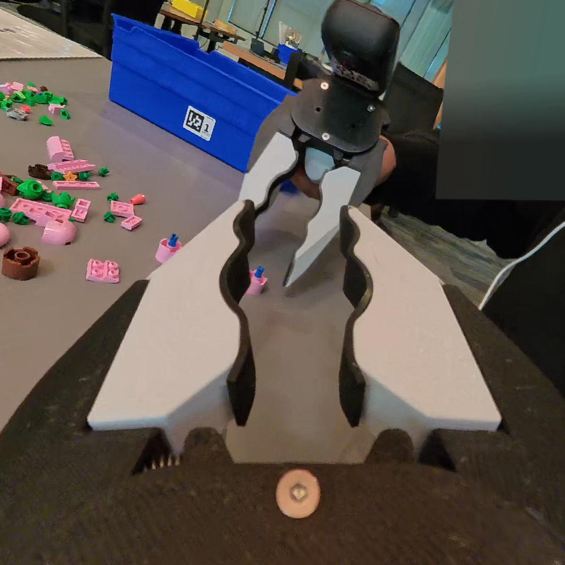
> I'd like to know the distance between the blue bin located at (189, 88) and the surface at (93, 91).
approx. 14.9 cm
> I'd like to know the distance between the surface at (324, 122) and the surface at (103, 37).
approx. 227.4 cm
> I'd like to know the distance between the surface at (133, 101) and the surface at (537, 290).
approx. 50.6 cm
> I'd like to know the distance between the surface at (144, 170) and the surface at (191, 181).
approx. 4.9 cm
> Along the viewing direction, how far away is the surface at (144, 170)?
approx. 36.8 cm
> Say the depth of the blue bin located at (189, 88).
approx. 44.2 cm
